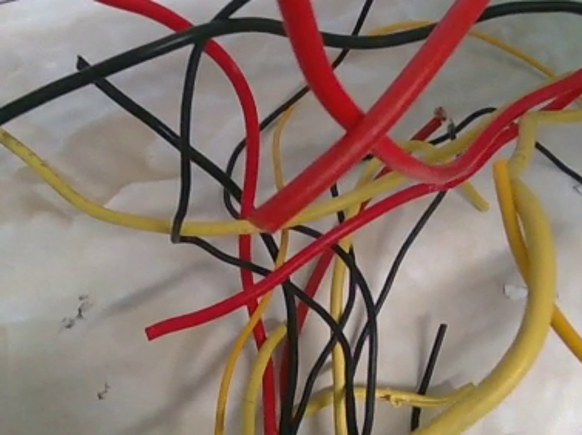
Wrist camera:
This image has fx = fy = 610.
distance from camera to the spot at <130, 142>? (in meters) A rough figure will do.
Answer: 0.18 meters
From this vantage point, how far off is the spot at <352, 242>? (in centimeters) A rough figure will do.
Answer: 18 centimeters
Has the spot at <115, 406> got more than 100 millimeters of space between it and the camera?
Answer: yes
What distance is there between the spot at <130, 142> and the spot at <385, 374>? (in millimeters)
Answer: 98 millimeters
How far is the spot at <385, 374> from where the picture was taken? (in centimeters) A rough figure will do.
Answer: 16 centimeters
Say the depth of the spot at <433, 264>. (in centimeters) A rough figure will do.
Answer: 18 centimeters
